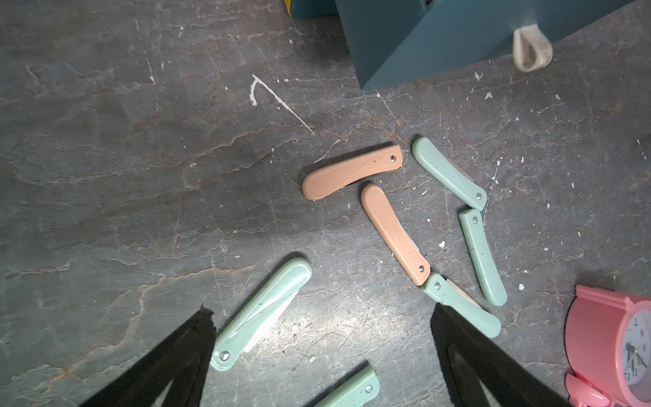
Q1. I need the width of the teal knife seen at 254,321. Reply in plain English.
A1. Probably around 2.6 centimeters.

